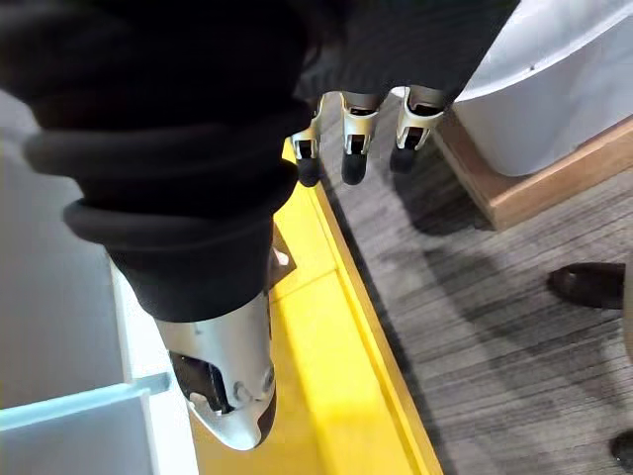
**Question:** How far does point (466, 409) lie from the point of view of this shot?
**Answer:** The distance from the camera to point (466, 409) is 54.4 cm.

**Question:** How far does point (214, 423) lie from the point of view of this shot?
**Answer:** The distance from the camera to point (214, 423) is 7.8 cm.

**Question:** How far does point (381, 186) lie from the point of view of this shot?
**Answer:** The distance from the camera to point (381, 186) is 68.9 cm.

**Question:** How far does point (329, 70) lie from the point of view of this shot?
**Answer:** The distance from the camera to point (329, 70) is 6.2 cm.

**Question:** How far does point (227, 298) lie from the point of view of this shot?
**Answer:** The distance from the camera to point (227, 298) is 6.2 cm.

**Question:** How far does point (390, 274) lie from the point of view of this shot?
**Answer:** The distance from the camera to point (390, 274) is 65.0 cm.

